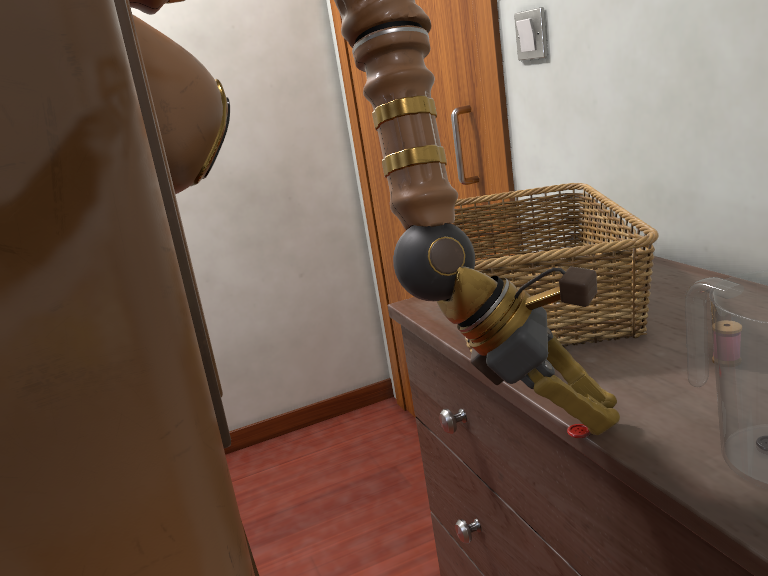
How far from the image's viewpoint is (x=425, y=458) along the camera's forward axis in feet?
3.637

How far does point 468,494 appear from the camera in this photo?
38.18 inches

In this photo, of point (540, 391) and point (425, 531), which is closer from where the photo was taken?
point (540, 391)

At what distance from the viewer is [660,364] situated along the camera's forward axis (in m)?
0.730

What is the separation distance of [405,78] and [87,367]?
46.2cm

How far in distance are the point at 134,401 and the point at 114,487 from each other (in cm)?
2.3

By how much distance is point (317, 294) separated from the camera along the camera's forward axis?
239.9 cm

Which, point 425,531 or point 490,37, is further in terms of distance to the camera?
point 425,531

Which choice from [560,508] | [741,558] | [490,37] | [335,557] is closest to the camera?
[741,558]

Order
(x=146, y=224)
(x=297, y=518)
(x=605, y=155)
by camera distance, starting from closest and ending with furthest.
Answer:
(x=146, y=224)
(x=605, y=155)
(x=297, y=518)

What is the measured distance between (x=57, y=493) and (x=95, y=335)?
1.58 inches

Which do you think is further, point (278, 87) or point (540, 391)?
point (278, 87)

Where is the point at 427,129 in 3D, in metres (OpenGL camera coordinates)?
(0.037, 0.136, -0.571)

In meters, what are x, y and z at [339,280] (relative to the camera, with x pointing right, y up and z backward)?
(-0.162, 0.027, -2.419)

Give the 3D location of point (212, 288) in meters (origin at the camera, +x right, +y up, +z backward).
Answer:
(-0.579, -0.002, -2.247)

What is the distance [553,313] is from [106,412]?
0.675 meters

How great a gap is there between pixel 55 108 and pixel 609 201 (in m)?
0.865

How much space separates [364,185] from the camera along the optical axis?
7.384ft

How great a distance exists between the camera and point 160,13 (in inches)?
78.27

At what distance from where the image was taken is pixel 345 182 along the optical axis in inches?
92.06

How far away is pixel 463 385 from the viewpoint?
882 millimetres

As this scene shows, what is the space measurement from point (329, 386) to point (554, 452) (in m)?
1.853

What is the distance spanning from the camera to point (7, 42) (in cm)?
14.3
